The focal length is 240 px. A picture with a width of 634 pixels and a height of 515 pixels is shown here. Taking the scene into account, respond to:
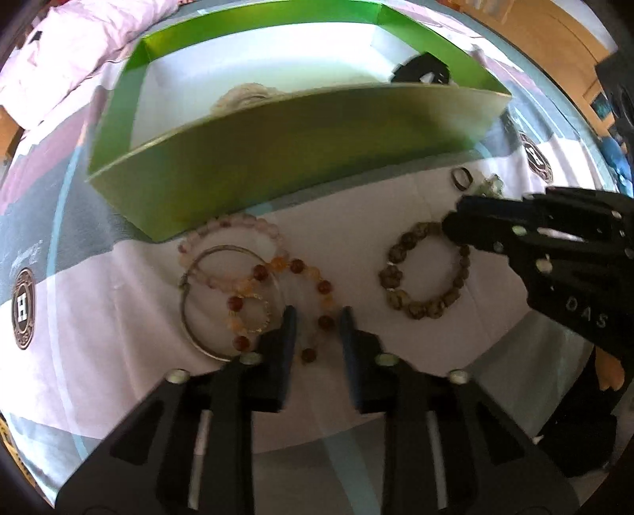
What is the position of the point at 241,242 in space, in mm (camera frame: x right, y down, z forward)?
(-43, -6, 135)

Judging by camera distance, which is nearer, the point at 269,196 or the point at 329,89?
the point at 329,89

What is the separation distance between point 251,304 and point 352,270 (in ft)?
0.191

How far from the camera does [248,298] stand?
125 mm

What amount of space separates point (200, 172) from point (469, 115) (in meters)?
0.176

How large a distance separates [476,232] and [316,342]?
0.102 m

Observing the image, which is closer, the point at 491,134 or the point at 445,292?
the point at 445,292

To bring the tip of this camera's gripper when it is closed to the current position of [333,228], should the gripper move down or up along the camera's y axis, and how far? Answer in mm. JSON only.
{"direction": "up", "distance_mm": 49}

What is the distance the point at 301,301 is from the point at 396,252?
6.1 centimetres

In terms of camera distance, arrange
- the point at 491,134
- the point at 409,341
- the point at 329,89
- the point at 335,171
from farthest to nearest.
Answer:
the point at 491,134 > the point at 335,171 > the point at 409,341 > the point at 329,89

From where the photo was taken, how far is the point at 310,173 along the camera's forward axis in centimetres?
13.7

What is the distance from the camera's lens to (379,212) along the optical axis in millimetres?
148

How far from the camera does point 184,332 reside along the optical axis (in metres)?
0.114

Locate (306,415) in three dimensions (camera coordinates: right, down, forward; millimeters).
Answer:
(-5, 85, 106)

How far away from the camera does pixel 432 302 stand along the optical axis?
0.130m

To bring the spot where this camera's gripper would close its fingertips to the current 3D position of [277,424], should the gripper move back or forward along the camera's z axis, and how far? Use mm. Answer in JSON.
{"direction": "back", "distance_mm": 28}

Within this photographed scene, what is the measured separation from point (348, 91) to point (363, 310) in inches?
4.26

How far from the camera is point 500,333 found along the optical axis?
12.7cm

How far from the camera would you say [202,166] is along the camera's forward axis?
0.094 m

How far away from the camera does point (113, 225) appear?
0.423 feet

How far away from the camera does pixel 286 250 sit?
5.33 inches

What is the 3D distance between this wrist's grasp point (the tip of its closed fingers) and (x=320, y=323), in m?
0.008

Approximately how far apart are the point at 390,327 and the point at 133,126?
21.1 centimetres

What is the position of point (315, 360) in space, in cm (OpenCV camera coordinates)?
(-0.1, 5.6, 11.7)

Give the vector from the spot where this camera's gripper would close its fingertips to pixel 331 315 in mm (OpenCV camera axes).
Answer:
(8, -1, -5)

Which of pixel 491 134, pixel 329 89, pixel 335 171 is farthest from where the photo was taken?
pixel 491 134

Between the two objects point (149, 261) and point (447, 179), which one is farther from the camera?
point (447, 179)
